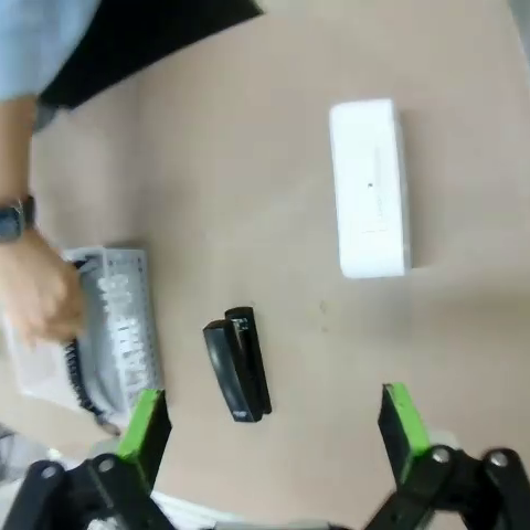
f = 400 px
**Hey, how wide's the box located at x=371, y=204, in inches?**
approx. 2 inches

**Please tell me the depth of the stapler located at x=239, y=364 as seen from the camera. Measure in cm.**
approx. 39 centimetres

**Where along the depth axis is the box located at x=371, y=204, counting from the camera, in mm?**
approx. 275 millimetres

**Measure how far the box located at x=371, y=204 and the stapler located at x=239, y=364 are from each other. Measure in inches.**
approx. 8 inches

